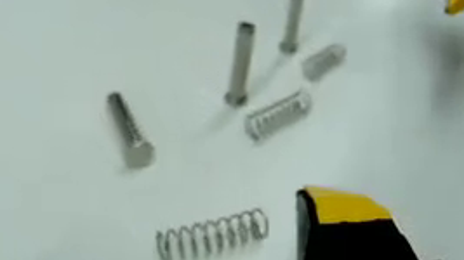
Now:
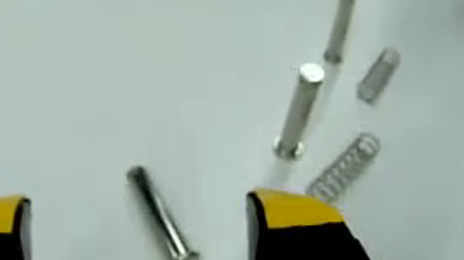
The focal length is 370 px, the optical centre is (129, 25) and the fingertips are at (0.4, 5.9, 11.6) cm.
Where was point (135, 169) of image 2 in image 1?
[113, 94]
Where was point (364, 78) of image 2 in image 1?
[308, 60]
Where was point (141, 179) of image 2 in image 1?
[117, 98]
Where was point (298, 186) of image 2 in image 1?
[239, 122]
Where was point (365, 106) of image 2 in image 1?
[308, 83]
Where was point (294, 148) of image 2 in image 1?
[241, 99]
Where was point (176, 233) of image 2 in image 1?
[138, 128]
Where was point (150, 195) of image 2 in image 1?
[123, 106]
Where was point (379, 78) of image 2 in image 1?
[324, 63]
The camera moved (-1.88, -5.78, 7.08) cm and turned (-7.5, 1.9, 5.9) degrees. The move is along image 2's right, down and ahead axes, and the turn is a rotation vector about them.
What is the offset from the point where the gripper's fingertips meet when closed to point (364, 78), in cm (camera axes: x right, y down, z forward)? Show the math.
In image 1: (308, 60)
Lens distortion: too large to triangulate
Estimated depth ~ 20.9 cm
Right of the camera ~ 15.6 cm
Down from the camera ~ 3.6 cm
Offset = (right, down, depth) - fingertips = (15.6, 3.6, 20.9) - (0.4, 5.9, 11.6) = (15.2, -2.3, 9.3) cm
Is that point where the fingertips would close? no
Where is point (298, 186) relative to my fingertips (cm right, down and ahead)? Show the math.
In image 1: (239, 122)
Lens distortion: too large to triangulate
Estimated depth ~ 16.4 cm
Right of the camera ~ 8.7 cm
Down from the camera ~ 8.4 cm
Offset = (right, down, depth) - fingertips = (8.7, 8.4, 16.4) - (0.4, 5.9, 11.6) = (8.3, 2.5, 4.8) cm
Is that point where the fingertips would close? no
